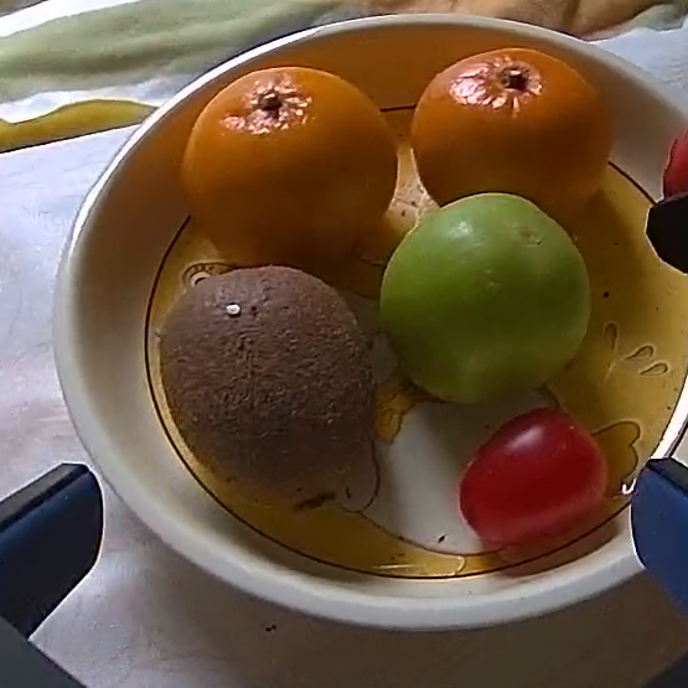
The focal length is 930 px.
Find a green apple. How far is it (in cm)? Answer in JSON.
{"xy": [487, 280], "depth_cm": 21.8}
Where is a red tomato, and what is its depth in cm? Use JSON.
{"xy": [536, 476], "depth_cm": 20.8}
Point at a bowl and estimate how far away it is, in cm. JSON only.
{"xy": [687, 365], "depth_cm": 24.8}
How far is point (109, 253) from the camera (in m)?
0.262
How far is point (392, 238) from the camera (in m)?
0.279
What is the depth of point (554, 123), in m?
0.253
